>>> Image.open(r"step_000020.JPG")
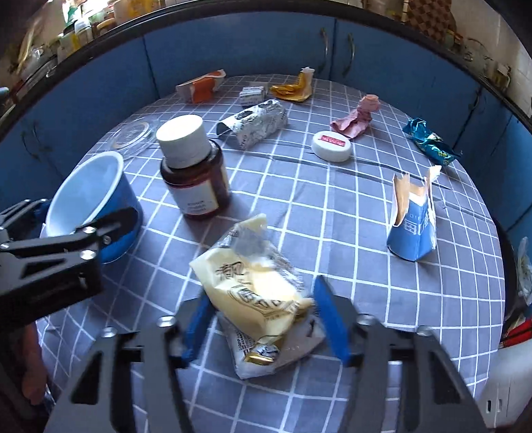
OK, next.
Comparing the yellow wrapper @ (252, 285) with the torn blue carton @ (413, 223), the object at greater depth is the torn blue carton.
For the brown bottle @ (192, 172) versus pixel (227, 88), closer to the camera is the brown bottle @ (192, 172).
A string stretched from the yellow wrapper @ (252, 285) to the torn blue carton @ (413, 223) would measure 14.7 cm.
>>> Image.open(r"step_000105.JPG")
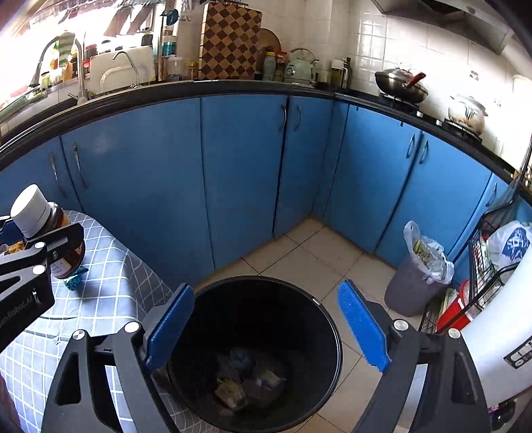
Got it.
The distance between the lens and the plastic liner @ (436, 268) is 62.8 cm.
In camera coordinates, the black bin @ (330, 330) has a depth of 24.4 cm.
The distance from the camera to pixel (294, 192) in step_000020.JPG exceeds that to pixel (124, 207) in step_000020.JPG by 4.8 cm.
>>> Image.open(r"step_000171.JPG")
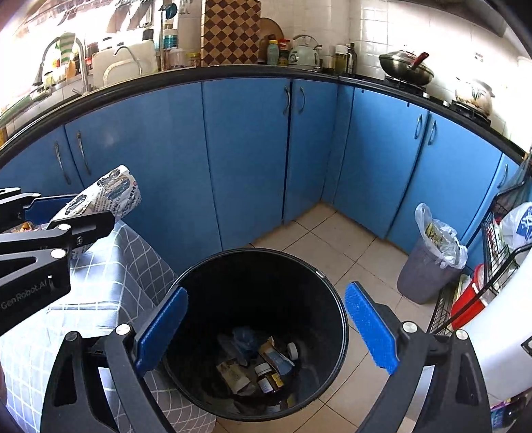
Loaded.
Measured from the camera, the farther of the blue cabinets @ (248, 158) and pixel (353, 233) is pixel (353, 233).
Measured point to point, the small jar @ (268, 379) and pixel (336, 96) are 112.1 cm apart.
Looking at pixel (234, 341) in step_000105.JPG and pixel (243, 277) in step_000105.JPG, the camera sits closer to pixel (243, 277) in step_000105.JPG.
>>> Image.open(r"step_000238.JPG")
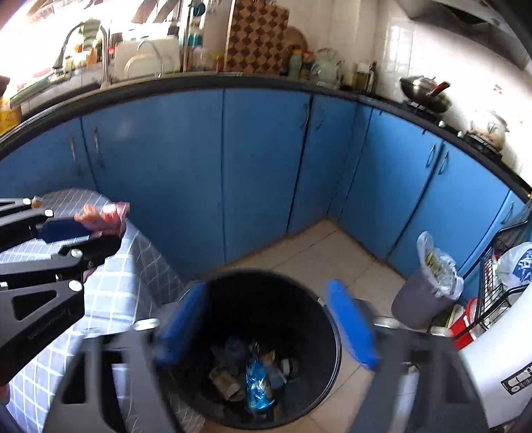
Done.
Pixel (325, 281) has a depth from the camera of 94.5 cm.
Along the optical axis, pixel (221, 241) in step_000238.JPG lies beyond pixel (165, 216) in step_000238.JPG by 23.0 cm.
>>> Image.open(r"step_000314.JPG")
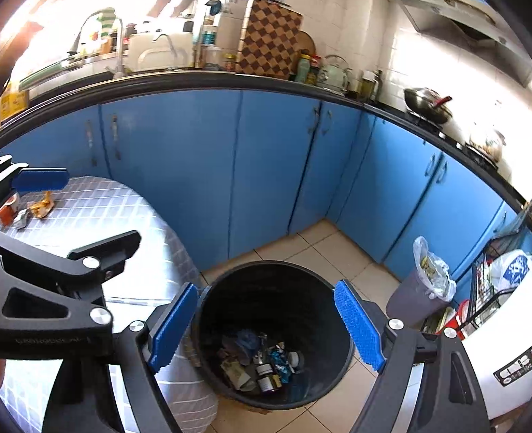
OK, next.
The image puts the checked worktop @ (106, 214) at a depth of 24.8 cm.
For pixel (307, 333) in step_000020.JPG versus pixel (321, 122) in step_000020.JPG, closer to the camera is pixel (307, 333) in step_000020.JPG.
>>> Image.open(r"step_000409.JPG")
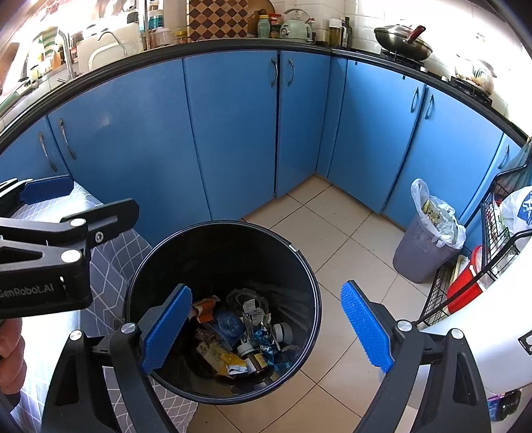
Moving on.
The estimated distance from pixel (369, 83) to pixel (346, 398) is 122.8 cm.
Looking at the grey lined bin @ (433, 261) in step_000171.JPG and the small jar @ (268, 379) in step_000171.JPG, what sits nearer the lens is the small jar.
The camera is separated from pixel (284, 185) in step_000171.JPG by 95.7 cm.
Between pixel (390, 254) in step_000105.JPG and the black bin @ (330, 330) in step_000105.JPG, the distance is 96.4 cm.
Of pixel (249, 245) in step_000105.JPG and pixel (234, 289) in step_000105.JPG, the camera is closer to pixel (234, 289) in step_000105.JPG.
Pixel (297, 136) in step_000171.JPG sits 84.0 cm from the camera.
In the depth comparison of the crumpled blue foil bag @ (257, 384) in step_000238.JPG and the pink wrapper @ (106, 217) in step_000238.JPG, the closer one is the pink wrapper.
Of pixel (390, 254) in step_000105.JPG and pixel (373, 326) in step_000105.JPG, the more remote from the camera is pixel (390, 254) in step_000105.JPG.
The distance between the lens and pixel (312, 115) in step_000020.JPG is 24.6 cm.
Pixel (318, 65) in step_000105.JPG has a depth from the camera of 106.6 cm.
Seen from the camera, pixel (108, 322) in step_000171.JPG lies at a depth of 12.3 cm.
